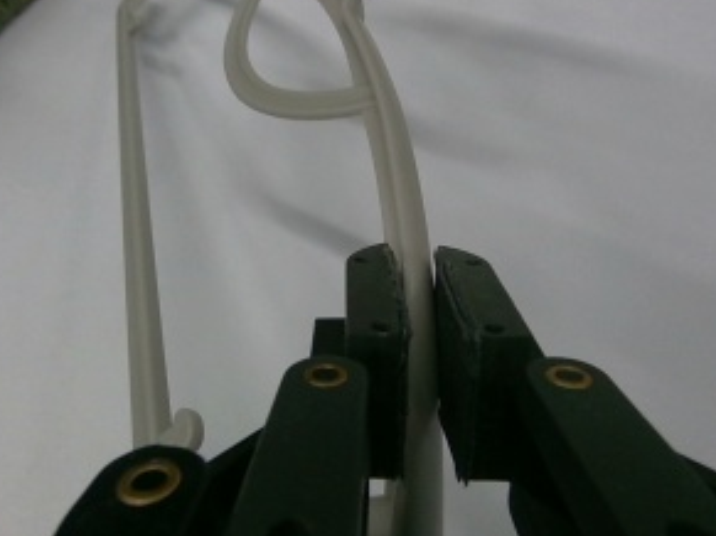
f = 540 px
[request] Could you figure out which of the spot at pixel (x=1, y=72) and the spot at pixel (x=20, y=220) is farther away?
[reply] the spot at pixel (x=1, y=72)
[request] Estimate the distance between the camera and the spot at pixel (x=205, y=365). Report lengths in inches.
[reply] 7.8 inches
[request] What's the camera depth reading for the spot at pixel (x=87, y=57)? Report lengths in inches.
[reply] 11.9 inches
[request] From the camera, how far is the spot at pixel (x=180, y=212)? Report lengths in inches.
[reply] 9.2 inches
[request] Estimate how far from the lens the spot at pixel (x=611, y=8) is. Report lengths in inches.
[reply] 8.5 inches
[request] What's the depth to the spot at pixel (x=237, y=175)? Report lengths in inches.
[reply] 9.2 inches
